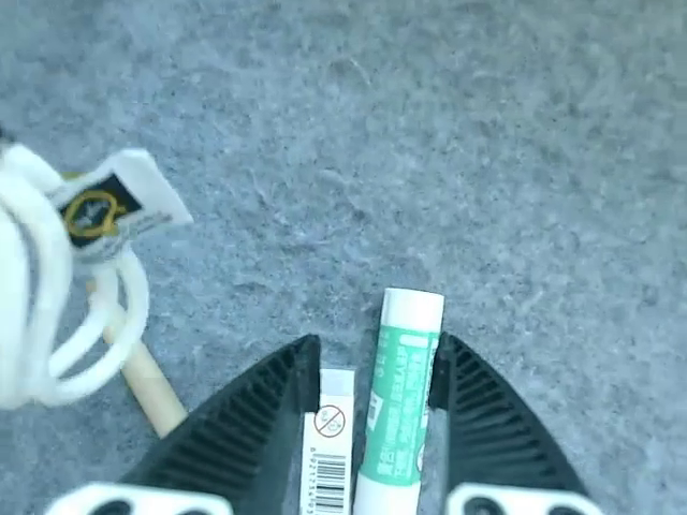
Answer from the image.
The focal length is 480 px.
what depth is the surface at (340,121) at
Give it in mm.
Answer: 181 millimeters.
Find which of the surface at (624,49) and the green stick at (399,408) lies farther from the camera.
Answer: The surface at (624,49).
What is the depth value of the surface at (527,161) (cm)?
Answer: 17.6 centimeters.
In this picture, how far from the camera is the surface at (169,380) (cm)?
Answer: 17.2 centimeters.
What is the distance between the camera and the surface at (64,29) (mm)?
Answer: 193 millimeters.
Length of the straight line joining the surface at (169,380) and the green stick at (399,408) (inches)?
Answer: 3.3 inches.
